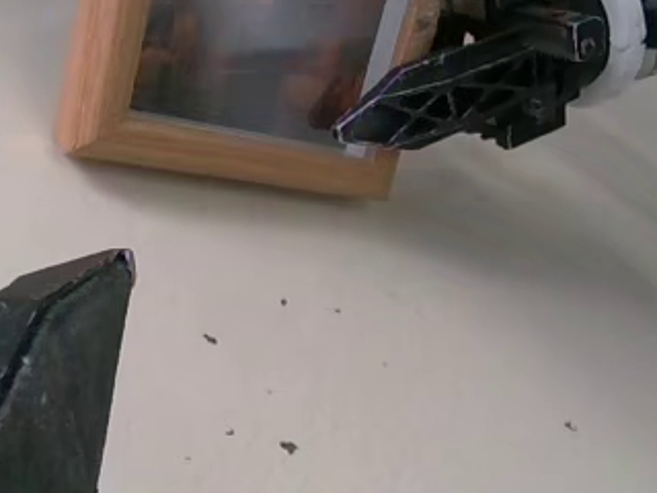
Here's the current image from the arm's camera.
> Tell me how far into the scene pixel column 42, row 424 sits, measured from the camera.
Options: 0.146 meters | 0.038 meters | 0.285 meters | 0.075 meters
0.075 meters
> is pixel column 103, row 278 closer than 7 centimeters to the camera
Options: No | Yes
No
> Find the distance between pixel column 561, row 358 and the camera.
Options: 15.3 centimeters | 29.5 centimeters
29.5 centimeters
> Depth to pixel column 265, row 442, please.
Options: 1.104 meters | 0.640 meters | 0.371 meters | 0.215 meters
0.215 meters
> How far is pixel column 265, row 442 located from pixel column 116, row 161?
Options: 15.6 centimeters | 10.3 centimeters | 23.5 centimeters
10.3 centimeters
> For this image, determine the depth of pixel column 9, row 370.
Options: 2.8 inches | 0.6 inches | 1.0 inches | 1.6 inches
2.8 inches
